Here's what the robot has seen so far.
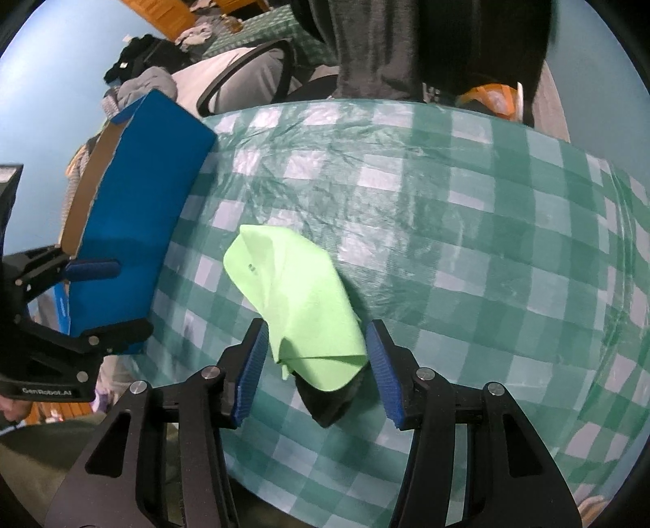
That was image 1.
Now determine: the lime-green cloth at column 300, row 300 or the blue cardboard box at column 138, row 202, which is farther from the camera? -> That's the blue cardboard box.
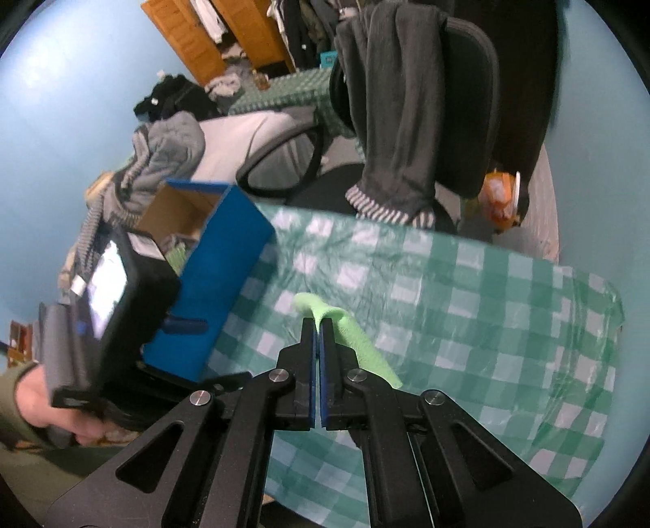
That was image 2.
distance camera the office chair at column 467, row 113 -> Roughly 30.9 cm.
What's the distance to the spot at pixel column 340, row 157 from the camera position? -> Close to 146.0 cm.
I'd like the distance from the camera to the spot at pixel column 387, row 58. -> About 36.2 cm.
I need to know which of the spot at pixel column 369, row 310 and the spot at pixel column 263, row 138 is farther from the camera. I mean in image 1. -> The spot at pixel column 263, row 138, it's more distant.
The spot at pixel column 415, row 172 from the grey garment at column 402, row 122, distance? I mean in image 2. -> It comes to 11.5 cm.
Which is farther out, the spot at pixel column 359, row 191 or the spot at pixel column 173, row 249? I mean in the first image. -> I think the spot at pixel column 173, row 249.
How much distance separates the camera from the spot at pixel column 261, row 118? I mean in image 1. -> Around 24.5 cm.
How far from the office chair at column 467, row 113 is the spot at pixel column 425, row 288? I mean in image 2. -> Looks like 31.3 cm.
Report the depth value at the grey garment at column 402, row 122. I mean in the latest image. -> Its depth is about 44.5 cm.
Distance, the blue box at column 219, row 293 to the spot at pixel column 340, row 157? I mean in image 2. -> approx 136.7 cm
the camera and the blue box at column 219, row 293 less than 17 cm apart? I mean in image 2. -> no
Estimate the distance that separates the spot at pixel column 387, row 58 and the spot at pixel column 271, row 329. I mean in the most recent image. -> Estimated: 54.0 cm.
